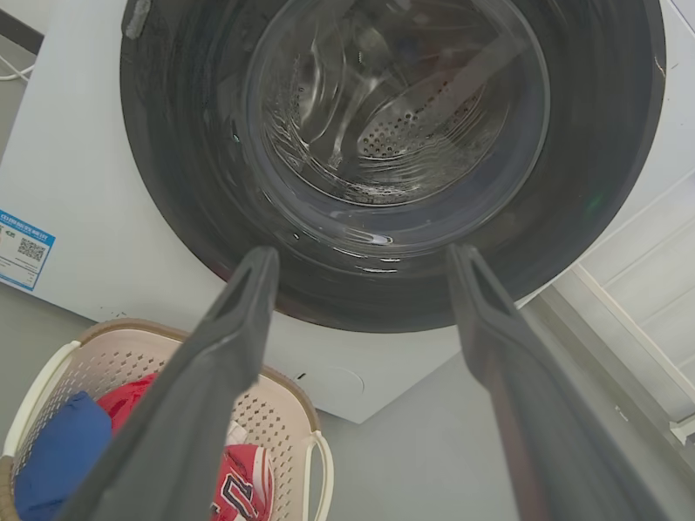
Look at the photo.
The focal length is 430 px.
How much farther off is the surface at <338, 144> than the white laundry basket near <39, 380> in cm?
approximately 9.5 cm
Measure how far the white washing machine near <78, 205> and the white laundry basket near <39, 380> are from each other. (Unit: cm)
approximately 19.5 cm
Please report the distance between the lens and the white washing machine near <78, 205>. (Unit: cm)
approximately 49.1 cm
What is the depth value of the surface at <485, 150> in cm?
approximately 46.5 cm
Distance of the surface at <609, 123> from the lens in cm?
approximately 37.5 cm
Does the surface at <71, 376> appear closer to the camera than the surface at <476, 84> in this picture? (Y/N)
N
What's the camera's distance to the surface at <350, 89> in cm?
approximately 44.2 cm
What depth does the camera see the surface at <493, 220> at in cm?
approximately 47.2 cm
